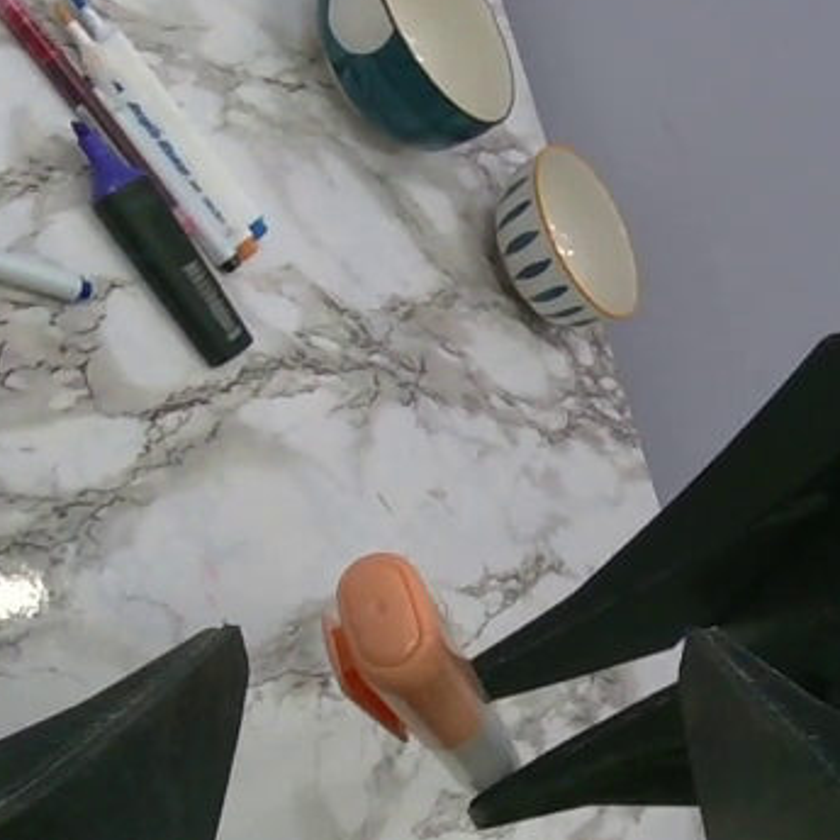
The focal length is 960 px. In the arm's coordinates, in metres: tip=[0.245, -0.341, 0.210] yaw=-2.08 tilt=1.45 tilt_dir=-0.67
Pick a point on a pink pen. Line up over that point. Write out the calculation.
Pink pen: pixel (47, 42)
Spot straight below the gripper: (447, 661)
Gap right in the image ≈ -0.034 m
Gap up in the image ≈ 0.271 m
Image right, in the arm's axes = (cos(yaw), sin(yaw)) = (cos(-2.08), sin(-2.08)) = (-0.487, -0.873)
Image up, in the arm's axes = (-sin(yaw), cos(yaw)) = (0.873, -0.487)
Move = gap right × image right + gap up × image up = -0.034 × (-0.487, -0.873) + 0.271 × (0.873, -0.487) = (0.253, -0.102) m
Goal = tip + move = (0.245, -0.341) + (0.253, -0.102) = (0.498, -0.443) m
Distance to move = √(0.253² + (-0.102)²) = 0.273 m
Lined up already (within 0.02 m)? 0.273 ≥ 0.02, so no
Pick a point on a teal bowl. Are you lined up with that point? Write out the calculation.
Teal bowl: pixel (420, 35)
Spot straight below the gripper: (447, 661)
Gap right in the image ≈ 0.099 m (measured parallel to the ground, though from here the point appears left of the landing spot)
Gap up in the image ≈ 0.377 m
Image right, in the arm's axes = (cos(yaw), sin(yaw)) = (cos(-2.08), sin(-2.08)) = (-0.487, -0.873)
Image up, in the arm's axes = (-sin(yaw), cos(yaw)) = (0.873, -0.487)
Move = gap right × image right + gap up × image up = 0.099 × (-0.487, -0.873) + 0.377 × (0.873, -0.487) = (0.281, -0.270) m
Goal = tip + move = (0.245, -0.341) + (0.281, -0.270) = (0.526, -0.611) m
Distance to move = √(0.281² + (-0.270)²) = 0.390 m
Lined up (within 0.02 m)? 0.390 ≥ 0.02, so no
